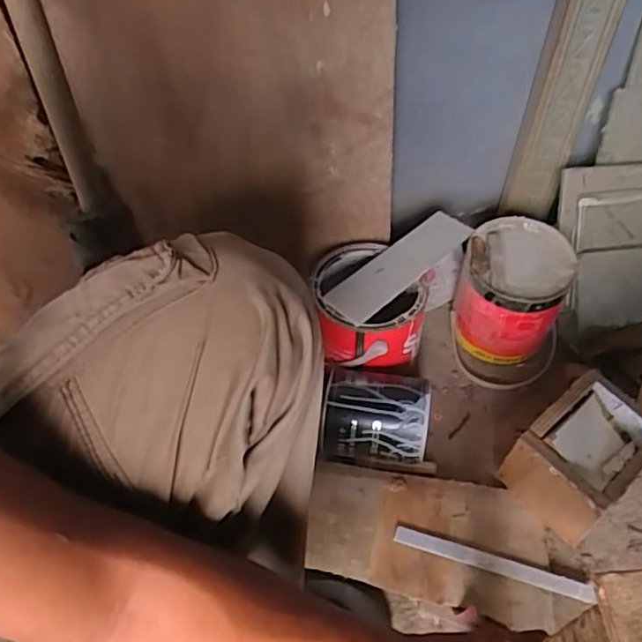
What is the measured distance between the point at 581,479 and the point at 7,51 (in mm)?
712

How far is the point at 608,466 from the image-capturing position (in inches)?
27.15

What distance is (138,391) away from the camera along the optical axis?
32.8cm

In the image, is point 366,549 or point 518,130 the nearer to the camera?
point 366,549

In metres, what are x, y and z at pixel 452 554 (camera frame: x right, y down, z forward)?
(0.154, 0.272, 0.686)

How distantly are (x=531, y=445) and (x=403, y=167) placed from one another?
431 mm

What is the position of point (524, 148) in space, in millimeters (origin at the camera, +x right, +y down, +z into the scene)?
(293, -247, 847)

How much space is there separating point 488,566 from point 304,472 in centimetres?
34.6

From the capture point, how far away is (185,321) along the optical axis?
320 mm

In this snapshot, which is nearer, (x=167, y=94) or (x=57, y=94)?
(x=57, y=94)

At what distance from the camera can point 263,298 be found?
0.327 m

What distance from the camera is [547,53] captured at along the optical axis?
29.90 inches

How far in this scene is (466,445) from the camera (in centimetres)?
79.8

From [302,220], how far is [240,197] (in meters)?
0.087

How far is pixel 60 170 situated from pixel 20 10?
0.184 m

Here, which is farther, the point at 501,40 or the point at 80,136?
the point at 501,40

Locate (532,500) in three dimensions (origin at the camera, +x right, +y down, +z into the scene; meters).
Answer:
(0.264, 0.224, 0.726)

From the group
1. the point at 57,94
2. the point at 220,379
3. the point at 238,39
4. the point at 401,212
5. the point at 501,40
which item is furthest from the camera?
the point at 401,212

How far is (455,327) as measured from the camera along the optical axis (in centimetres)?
89.7

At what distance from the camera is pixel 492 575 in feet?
2.212

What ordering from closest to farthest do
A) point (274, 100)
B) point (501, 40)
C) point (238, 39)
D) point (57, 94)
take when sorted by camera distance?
point (57, 94) → point (238, 39) → point (274, 100) → point (501, 40)

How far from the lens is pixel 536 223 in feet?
2.773

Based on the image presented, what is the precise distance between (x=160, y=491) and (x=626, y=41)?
78.3 centimetres
